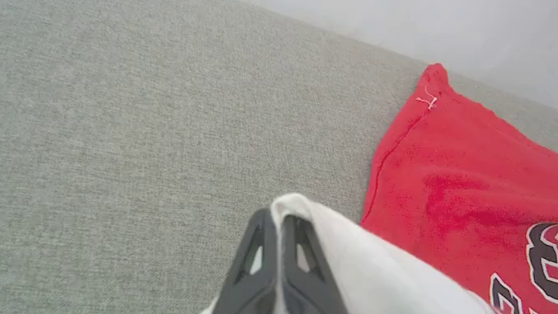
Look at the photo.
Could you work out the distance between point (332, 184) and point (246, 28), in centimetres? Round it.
15
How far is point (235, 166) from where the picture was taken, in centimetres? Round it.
21
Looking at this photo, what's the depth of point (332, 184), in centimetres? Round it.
23
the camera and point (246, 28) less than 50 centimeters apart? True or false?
true
